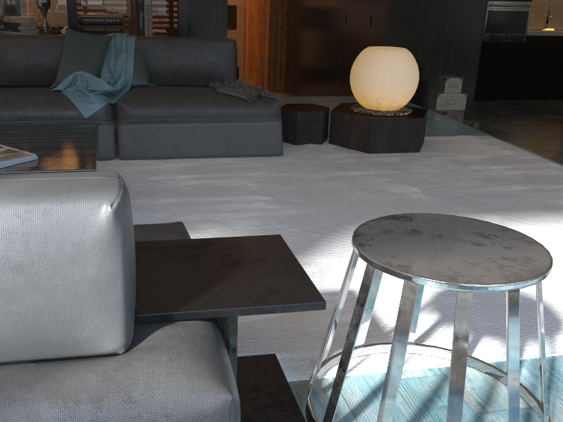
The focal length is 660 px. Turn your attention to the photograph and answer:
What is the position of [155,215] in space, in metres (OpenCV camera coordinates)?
(-0.59, 0.02, 3.08)

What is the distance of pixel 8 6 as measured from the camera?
19.4 ft

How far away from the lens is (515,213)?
3324mm

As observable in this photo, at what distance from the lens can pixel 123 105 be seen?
12.9 feet

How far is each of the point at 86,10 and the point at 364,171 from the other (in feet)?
11.5

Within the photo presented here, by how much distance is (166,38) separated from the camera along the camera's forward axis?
14.6 feet

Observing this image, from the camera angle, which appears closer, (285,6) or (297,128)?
(297,128)

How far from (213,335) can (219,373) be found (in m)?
0.15

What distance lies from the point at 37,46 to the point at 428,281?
3638 mm

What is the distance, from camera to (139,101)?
3.98 m

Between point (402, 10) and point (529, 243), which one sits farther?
point (402, 10)

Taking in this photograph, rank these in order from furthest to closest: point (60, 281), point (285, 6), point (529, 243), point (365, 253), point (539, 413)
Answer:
point (285, 6) > point (539, 413) > point (529, 243) > point (365, 253) > point (60, 281)

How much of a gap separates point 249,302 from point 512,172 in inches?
121

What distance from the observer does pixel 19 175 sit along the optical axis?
1.23 meters

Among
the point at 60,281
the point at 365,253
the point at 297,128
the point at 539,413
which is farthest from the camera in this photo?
the point at 297,128

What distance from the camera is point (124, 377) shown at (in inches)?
45.3

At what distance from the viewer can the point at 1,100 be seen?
12.5ft

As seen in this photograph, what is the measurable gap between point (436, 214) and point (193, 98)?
2.58m

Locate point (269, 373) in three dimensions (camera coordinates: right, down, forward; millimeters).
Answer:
(-33, 457, 1849)

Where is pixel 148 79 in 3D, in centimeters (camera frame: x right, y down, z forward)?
(-87, -86, 433)

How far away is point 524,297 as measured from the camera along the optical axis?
2415mm

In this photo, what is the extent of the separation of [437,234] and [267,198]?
1839 mm

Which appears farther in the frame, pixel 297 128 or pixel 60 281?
pixel 297 128
